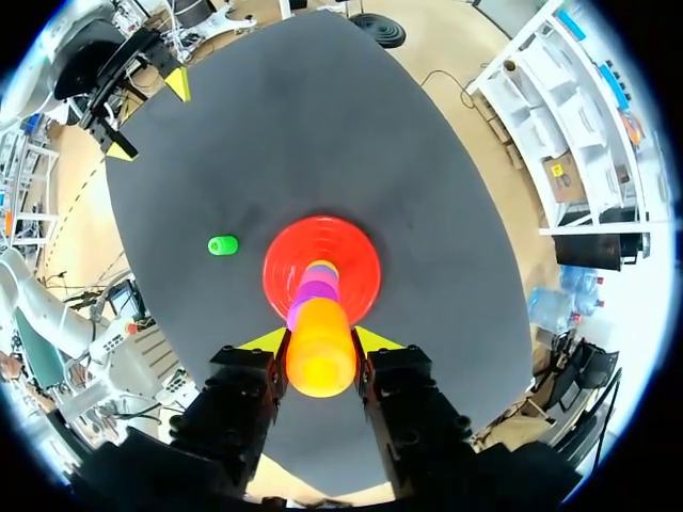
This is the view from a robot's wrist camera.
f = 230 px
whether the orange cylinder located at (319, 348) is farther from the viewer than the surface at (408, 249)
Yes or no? no
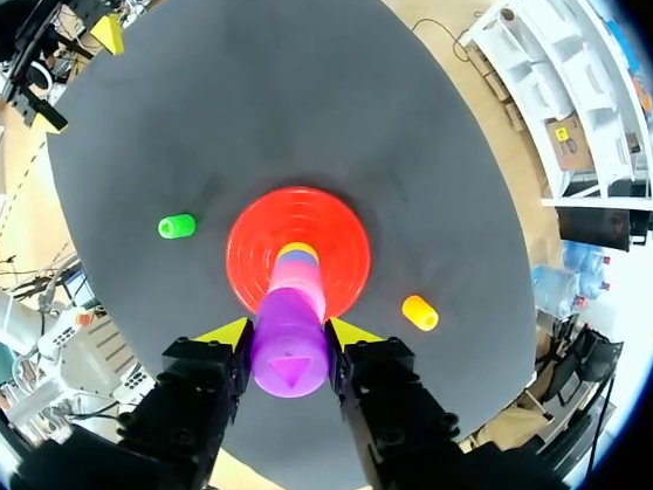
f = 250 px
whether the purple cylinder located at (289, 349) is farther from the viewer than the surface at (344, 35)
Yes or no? no
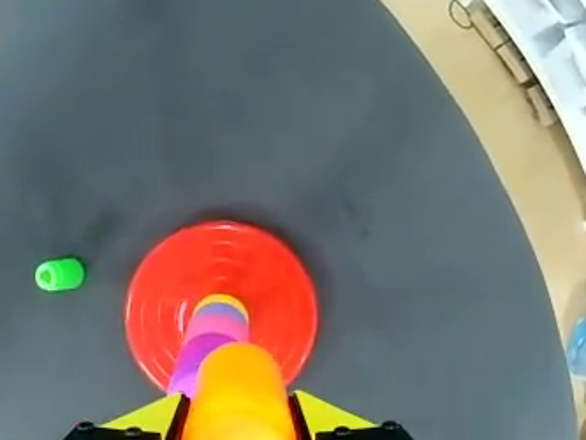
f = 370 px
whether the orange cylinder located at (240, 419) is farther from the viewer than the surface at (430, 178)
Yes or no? no
